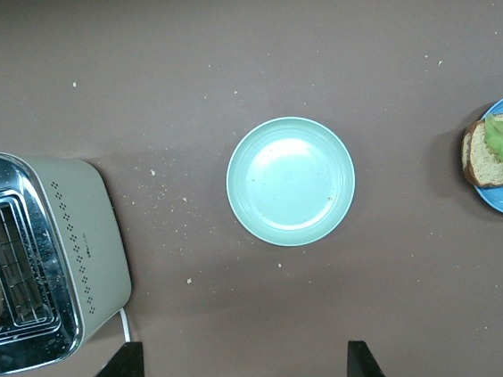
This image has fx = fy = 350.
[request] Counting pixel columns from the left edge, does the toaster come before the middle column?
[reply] yes
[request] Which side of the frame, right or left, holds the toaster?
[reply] left
